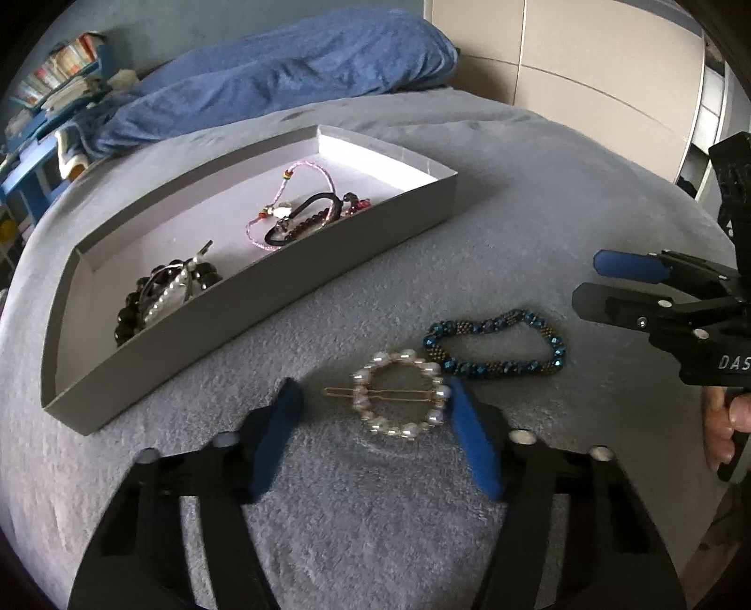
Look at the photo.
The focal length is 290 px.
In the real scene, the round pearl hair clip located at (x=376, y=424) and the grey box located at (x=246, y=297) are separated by 3.1in, point to point.
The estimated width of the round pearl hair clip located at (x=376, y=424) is 1.5in.
